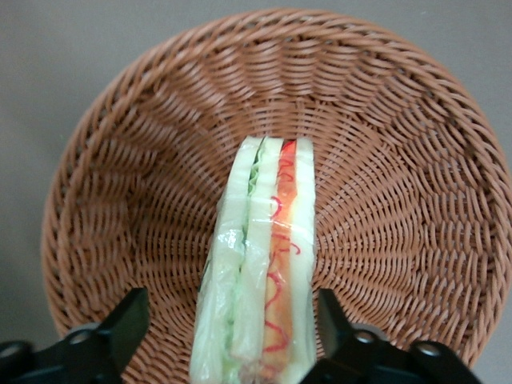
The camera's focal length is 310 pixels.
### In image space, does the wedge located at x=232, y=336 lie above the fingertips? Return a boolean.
false

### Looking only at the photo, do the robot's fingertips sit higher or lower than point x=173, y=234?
lower

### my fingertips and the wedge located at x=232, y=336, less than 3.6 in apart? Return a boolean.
true

